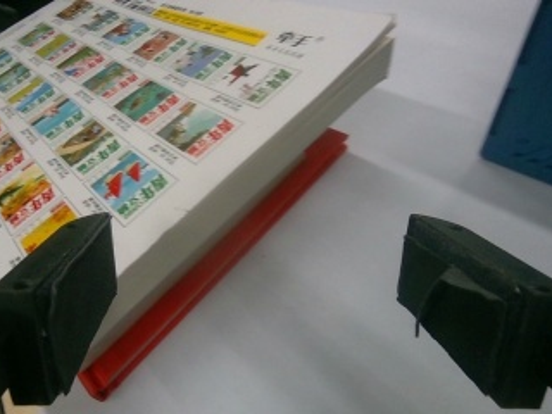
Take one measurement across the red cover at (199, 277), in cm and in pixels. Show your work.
Actual size ≈ 17.3 cm
Edge pixels: (87, 391), (343, 134)
Size in pixels = √((343 - 87)² + (391 - 134)²) = 363 px
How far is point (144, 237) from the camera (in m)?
0.15
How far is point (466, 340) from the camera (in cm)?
7.1
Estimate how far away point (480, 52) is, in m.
0.23
